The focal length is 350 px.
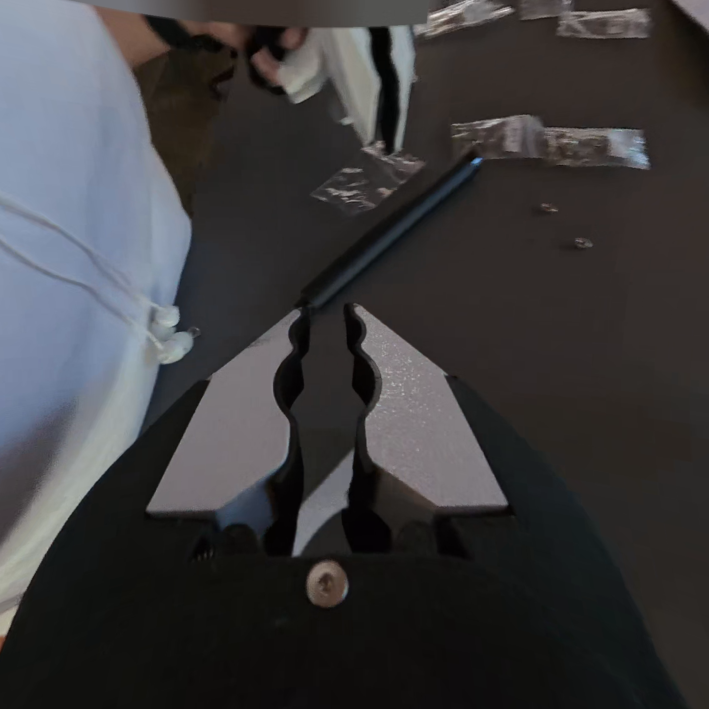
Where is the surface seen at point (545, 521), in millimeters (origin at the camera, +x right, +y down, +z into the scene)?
(33, 29, 65)

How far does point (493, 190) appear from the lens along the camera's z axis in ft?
0.785

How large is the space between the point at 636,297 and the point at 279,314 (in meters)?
0.206

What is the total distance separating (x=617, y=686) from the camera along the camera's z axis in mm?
45

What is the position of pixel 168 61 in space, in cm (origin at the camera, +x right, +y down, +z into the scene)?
(-122.1, -192.1, 212.5)

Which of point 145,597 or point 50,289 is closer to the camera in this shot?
point 145,597

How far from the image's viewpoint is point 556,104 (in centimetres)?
26.3

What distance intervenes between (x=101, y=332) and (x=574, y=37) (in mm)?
413

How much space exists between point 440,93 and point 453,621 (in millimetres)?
341

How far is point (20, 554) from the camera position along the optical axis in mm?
149

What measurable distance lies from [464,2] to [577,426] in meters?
0.385

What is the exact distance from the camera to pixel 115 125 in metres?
0.179

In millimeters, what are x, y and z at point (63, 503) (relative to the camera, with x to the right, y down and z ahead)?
(-137, 69, 159)

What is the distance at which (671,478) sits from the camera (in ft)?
0.569

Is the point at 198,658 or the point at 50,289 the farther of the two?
the point at 50,289

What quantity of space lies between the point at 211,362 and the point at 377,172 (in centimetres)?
18.0

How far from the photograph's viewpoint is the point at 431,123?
26.7 cm

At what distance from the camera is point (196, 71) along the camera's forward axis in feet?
6.793

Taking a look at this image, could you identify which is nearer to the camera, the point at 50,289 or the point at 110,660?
the point at 110,660

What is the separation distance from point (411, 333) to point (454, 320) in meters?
0.026

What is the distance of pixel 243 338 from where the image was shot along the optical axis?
21.4 cm
